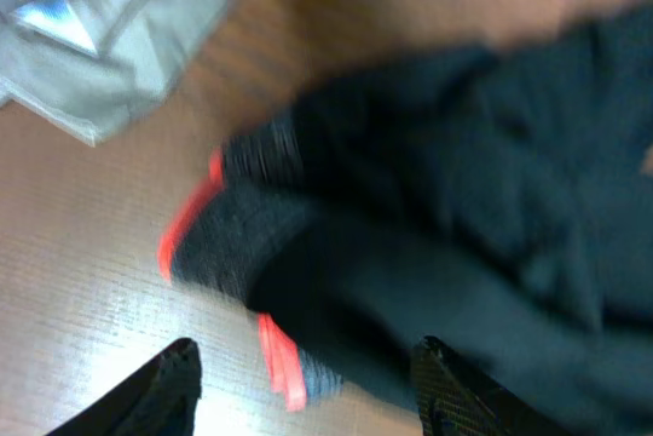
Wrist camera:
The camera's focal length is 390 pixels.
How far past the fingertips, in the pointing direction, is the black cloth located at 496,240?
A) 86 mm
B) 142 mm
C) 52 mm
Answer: A
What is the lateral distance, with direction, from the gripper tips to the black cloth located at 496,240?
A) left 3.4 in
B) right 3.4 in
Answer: B
